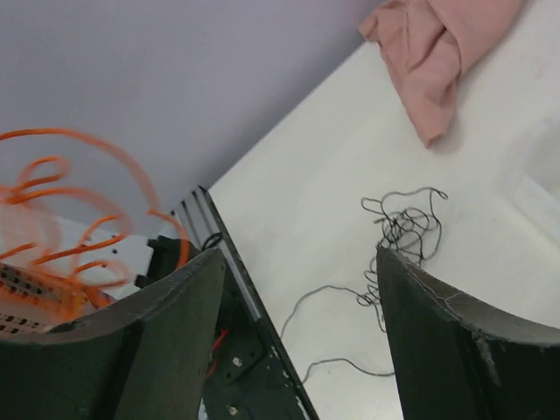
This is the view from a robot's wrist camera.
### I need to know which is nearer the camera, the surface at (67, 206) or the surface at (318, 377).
I'd say the surface at (318, 377).

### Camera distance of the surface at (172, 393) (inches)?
Around 3.7 inches.

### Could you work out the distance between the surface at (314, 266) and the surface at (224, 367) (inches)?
It comes to 6.6 inches.

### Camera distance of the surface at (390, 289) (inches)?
4.8 inches.

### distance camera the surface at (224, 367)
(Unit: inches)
18.5 inches, roughly.

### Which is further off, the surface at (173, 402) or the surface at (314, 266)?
The surface at (314, 266) is the farther one.

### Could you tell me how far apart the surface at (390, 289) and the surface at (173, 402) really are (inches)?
About 2.8 inches, straight-line.

